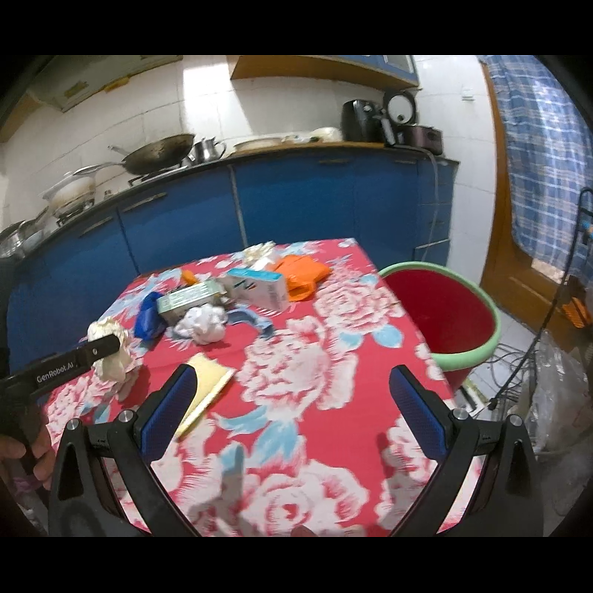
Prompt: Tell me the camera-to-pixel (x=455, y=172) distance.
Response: 938 mm

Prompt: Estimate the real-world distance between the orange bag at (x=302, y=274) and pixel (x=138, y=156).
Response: 761 mm

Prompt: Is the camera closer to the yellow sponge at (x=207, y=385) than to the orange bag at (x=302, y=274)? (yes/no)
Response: yes

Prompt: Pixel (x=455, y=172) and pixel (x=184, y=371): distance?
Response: 1534 mm

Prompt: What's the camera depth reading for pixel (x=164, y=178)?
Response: 520 mm

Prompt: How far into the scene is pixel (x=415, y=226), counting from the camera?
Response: 1004 mm

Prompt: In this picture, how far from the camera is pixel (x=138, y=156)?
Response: 538 mm

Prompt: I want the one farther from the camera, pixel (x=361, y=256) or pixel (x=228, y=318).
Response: pixel (x=361, y=256)

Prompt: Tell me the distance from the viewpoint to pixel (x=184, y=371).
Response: 95 mm

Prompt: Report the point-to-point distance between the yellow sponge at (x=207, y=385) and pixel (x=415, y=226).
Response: 1165 mm

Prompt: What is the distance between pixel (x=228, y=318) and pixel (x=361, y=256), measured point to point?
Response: 268 mm

